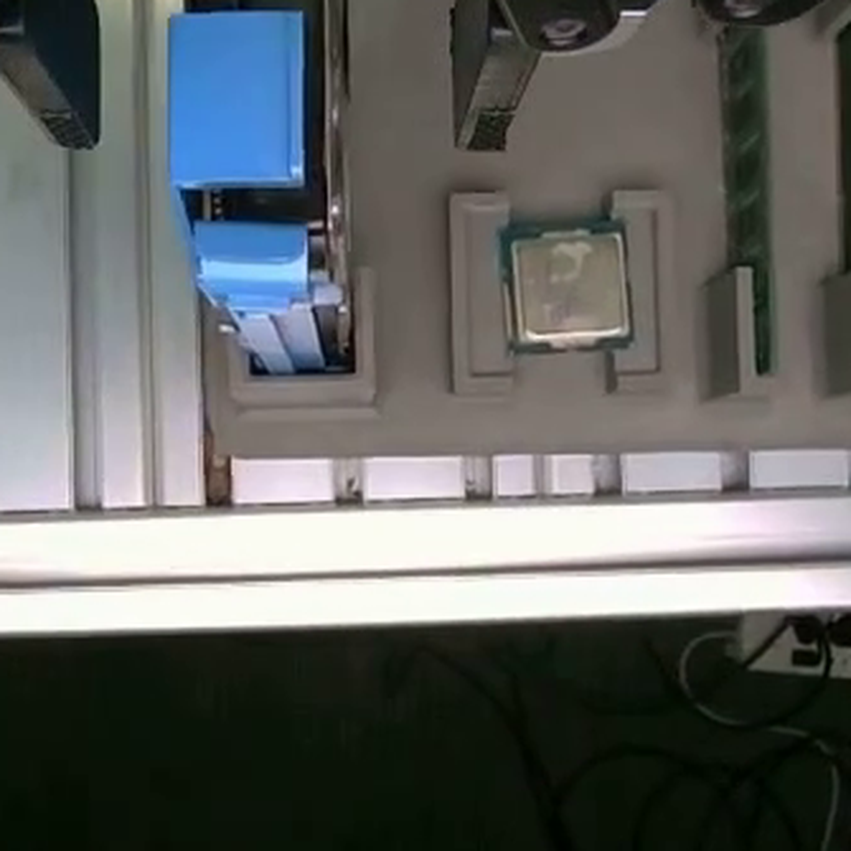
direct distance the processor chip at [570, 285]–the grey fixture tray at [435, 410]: 2 in
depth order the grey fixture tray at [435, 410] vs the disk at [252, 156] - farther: the grey fixture tray
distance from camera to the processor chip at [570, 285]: 11 in
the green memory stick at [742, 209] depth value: 11 in
